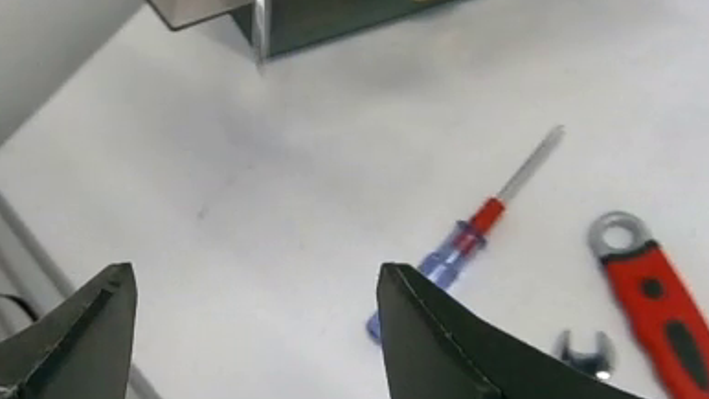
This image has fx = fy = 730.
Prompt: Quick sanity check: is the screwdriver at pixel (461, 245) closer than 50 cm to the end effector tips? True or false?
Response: true

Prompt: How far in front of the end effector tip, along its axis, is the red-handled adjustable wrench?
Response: approximately 11.0 cm

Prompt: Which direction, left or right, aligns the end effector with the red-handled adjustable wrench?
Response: right

